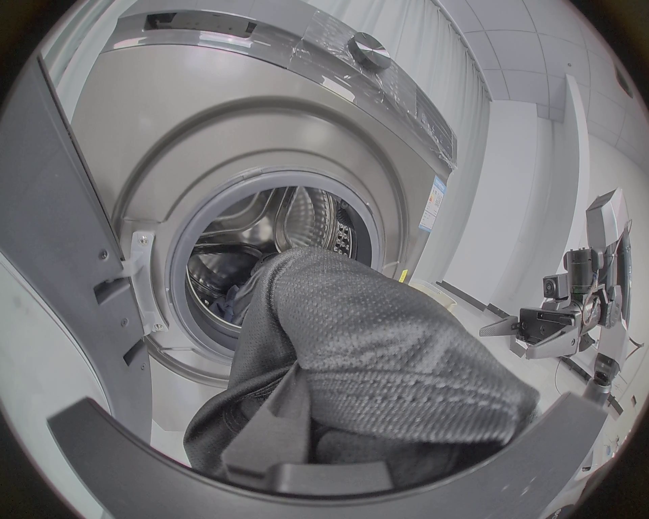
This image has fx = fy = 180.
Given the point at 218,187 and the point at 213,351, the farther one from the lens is the point at 213,351.
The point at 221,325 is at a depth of 270 millimeters.
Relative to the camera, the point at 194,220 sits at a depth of 141 millimeters.
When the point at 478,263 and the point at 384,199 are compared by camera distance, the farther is the point at 478,263.
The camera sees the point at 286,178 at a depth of 166 millimeters.
